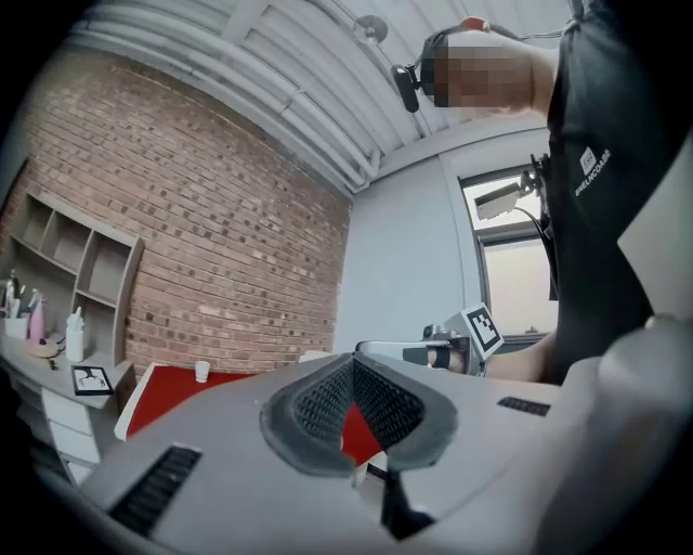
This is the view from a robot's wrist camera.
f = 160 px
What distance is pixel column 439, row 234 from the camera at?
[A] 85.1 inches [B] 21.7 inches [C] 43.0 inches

C

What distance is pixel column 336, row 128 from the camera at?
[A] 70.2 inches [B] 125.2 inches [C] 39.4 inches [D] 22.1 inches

C

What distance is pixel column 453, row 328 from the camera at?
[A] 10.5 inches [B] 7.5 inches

B

